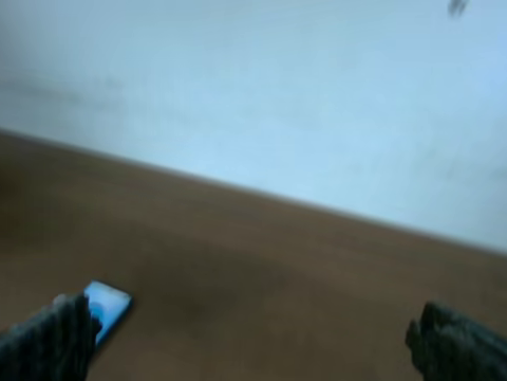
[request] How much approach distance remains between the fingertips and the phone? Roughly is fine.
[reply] The phone: 285 mm.
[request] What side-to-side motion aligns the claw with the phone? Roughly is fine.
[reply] From here, 204 mm to the left.
